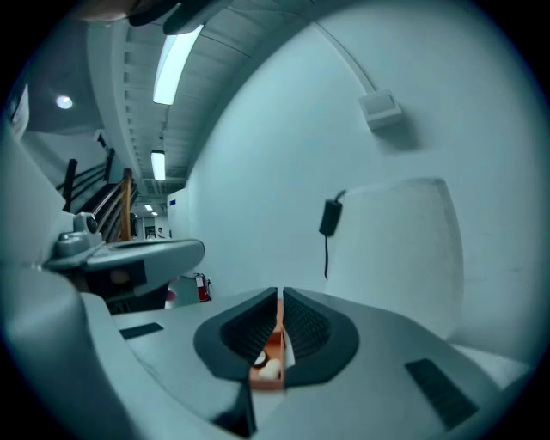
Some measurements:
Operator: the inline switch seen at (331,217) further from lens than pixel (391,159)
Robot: No.
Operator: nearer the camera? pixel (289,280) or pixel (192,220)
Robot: Pixel (289,280).
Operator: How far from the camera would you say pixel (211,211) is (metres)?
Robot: Roughly 1.114 m.
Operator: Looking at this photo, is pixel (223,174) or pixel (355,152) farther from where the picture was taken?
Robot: Pixel (223,174).
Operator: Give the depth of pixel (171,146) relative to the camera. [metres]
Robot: Roughly 1.686 m.
